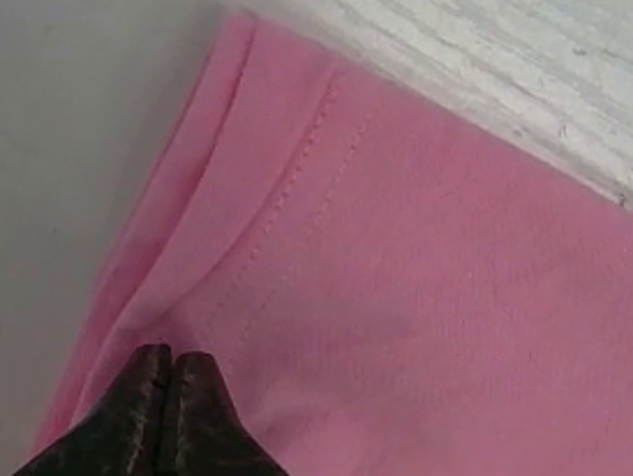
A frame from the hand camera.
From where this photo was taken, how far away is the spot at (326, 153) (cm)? Looks like 15.5 cm.
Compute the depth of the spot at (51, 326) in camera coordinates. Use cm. I'd estimate 15.8 cm.
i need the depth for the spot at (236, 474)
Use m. Around 0.092 m.
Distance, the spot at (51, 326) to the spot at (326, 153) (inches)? Straight line: 2.3 in.
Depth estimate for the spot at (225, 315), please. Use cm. 16.3 cm.
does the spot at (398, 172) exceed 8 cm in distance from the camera Yes.
